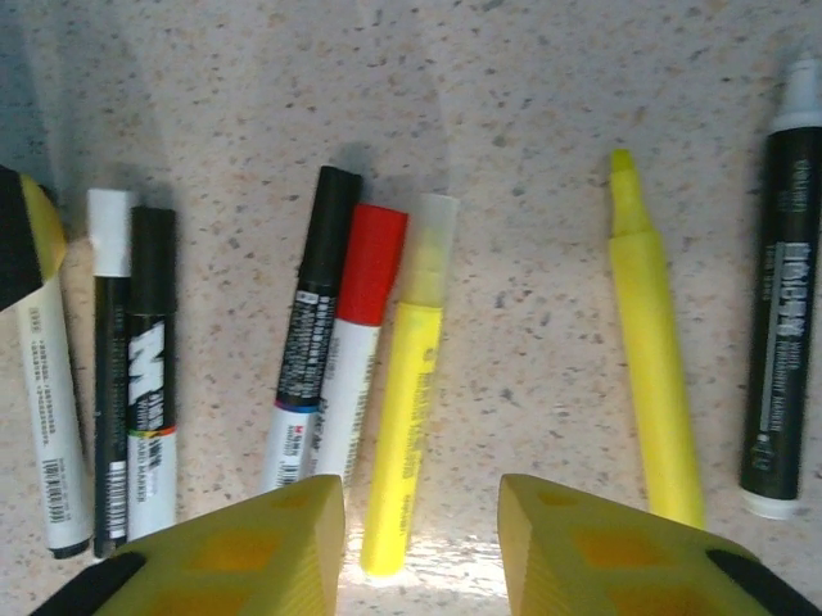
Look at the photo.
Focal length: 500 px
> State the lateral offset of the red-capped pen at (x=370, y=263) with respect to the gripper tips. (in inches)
About 0.6 inches to the left.
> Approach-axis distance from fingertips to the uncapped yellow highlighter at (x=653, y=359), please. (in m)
Estimated 0.062 metres.
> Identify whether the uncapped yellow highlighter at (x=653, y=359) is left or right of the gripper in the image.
I'd say right.
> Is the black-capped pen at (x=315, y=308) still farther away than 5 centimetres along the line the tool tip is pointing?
Yes
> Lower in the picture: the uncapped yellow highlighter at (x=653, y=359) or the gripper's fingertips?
The gripper's fingertips are lower in the picture.
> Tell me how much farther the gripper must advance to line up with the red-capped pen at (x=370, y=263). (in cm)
Around 8.3 centimetres forward.
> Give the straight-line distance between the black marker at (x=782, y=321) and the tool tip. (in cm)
That's about 12.0 centimetres.
